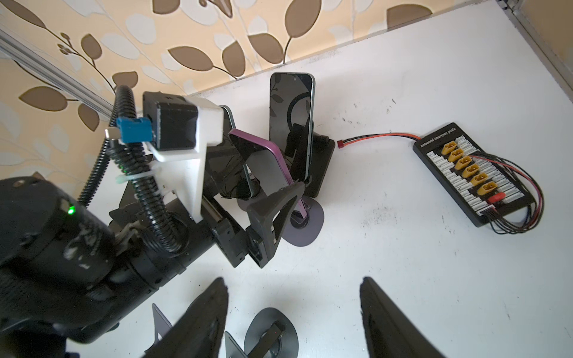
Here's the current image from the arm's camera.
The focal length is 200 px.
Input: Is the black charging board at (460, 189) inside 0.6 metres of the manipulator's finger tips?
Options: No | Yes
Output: Yes
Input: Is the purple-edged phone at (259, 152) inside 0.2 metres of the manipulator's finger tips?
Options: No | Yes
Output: Yes
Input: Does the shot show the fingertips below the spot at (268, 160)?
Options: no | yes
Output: yes
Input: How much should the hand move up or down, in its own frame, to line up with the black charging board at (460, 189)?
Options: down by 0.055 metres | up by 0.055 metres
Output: down by 0.055 metres
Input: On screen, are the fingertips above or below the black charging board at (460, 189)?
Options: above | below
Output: below
